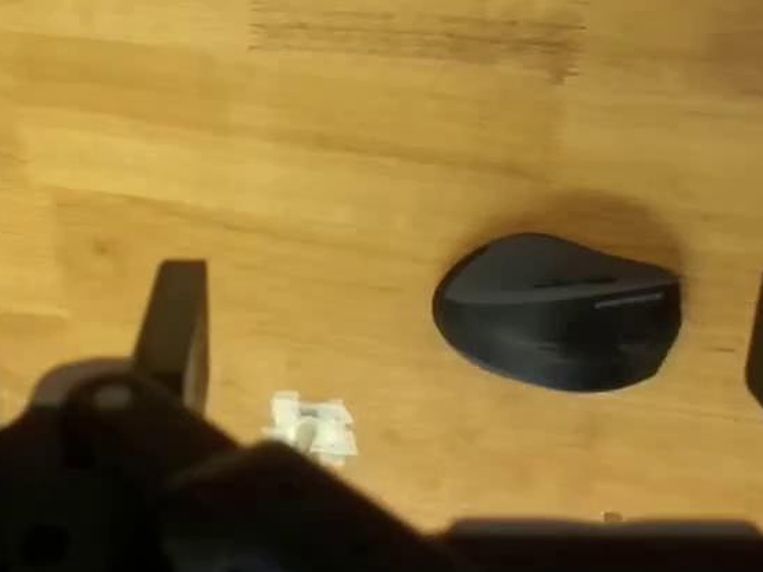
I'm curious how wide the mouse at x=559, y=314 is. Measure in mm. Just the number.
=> 64
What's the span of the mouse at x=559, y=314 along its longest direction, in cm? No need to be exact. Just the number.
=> 10
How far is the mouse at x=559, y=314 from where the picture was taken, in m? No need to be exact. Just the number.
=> 0.42
